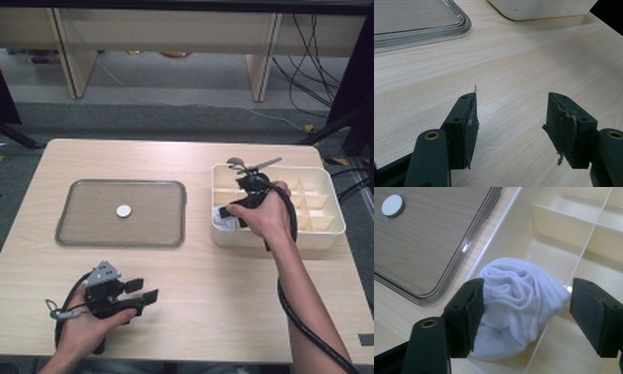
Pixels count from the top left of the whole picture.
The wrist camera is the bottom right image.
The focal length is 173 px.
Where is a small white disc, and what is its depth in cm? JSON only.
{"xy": [393, 205], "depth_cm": 25.3}
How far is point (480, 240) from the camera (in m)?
0.21
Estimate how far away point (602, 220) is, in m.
0.17
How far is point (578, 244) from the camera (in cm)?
16.7
